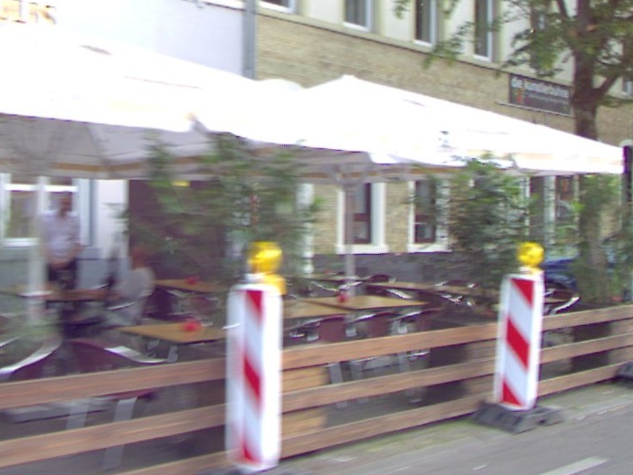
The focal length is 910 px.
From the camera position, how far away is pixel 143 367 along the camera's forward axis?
891cm

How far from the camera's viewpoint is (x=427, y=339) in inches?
277

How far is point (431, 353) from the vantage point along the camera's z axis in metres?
7.88

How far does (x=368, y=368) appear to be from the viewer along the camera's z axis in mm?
9327

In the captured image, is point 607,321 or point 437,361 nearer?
point 437,361

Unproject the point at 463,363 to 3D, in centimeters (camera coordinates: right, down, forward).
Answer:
(112, 95, 751)

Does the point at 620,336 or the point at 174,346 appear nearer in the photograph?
the point at 174,346

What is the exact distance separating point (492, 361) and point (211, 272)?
3.14 metres

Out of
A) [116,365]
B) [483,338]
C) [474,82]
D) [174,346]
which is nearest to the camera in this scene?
[174,346]

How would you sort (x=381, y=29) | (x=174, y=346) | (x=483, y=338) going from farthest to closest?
(x=381, y=29) → (x=483, y=338) → (x=174, y=346)

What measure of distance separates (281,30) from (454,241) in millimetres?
8098

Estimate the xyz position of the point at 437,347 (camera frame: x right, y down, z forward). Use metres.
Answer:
(0.96, 0.88, 7.88)

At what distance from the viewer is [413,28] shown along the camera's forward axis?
59.2 feet

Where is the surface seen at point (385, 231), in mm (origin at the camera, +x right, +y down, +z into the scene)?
(1194, -108, 17364)

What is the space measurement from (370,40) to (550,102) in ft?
22.6

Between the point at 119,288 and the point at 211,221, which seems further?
the point at 119,288

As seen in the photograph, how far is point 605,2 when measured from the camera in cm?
1298

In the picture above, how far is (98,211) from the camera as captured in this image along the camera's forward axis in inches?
482

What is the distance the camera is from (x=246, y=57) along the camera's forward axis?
47.4ft

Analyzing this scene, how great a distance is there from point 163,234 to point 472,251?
3486 mm

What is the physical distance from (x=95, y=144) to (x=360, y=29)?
8.16 metres

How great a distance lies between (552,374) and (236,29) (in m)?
7.37

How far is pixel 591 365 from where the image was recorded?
9.40 m
